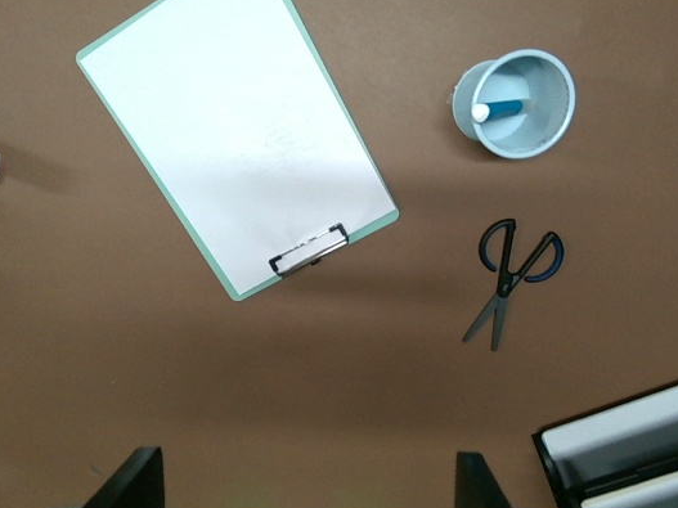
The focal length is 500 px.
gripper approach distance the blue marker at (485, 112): 11 in
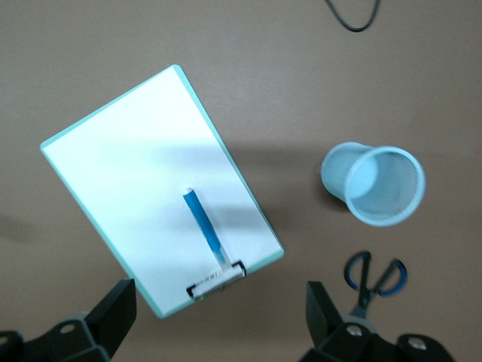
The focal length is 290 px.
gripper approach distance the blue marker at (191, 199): 9 in
